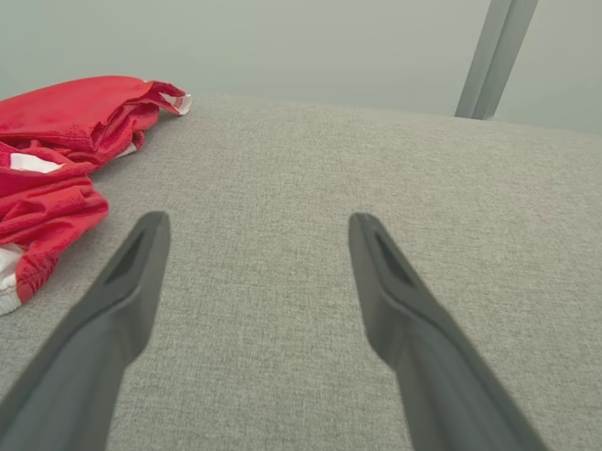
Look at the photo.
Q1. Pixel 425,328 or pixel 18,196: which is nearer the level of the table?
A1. The one that's lower is pixel 18,196.

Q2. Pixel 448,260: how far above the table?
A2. Relative to the table, the height of pixel 448,260 is 0 mm.

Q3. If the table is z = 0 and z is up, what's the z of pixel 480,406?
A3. Pixel 480,406 is 130 mm above the table.

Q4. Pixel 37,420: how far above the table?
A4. Pixel 37,420 is 128 mm above the table.

